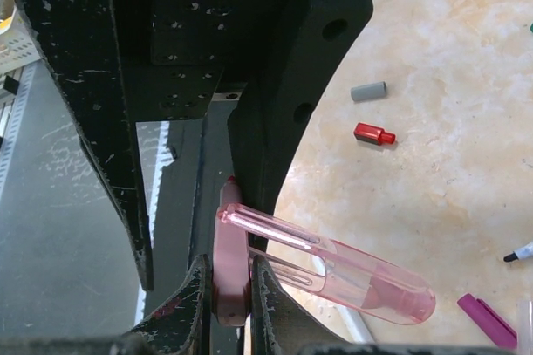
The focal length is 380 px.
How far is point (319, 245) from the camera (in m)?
0.139
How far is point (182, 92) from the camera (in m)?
0.157
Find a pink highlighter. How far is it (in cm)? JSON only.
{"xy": [230, 262], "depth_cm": 13.1}
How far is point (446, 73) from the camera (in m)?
0.319
